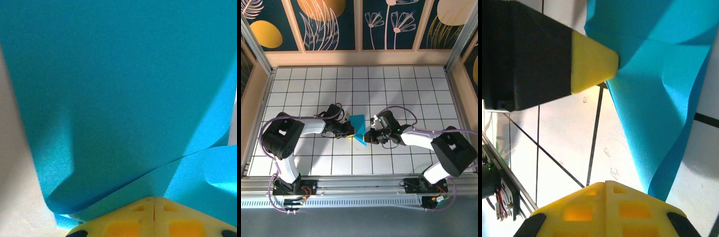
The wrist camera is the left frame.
Using the camera on my hand, how far up or down is the sheet near (128,81) from where I point in inches?
Answer:
You need 2.2 inches up.
How far should the hand move laterally to line up with the sheet near (128,81) in inches?
Answer:
0.3 inches to the left to line up with the sheet near (128,81).
